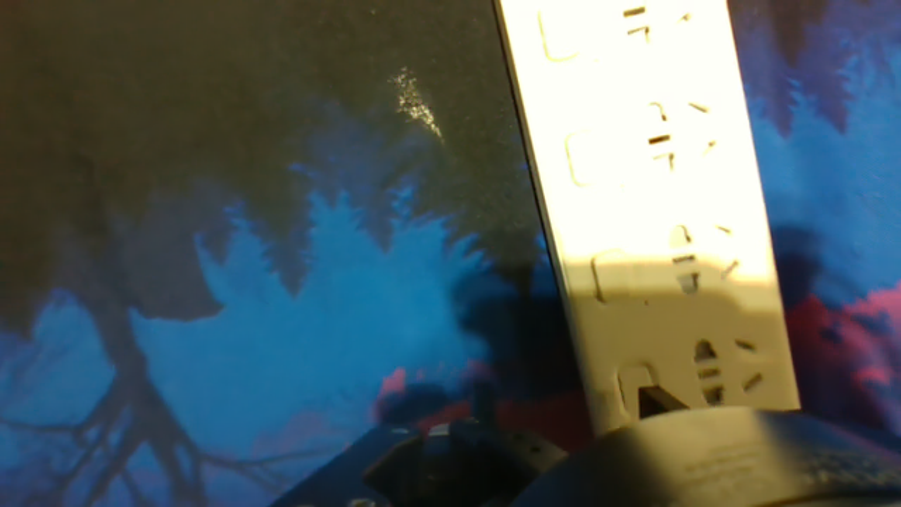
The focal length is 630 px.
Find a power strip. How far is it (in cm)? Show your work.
Pixel: (624, 64)
Edge pixels: (545, 223), (760, 183)
Size in the image = sqrt((760 - 545)^2 + (223 - 183)^2) = 219 px
Physical size: about 7.3 cm
Depth = focal length * physical size / size in the image = 630 * 7.3 / 219 = 21.0 cm
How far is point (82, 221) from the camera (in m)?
0.244
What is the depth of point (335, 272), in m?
0.247
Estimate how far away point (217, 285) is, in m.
0.248
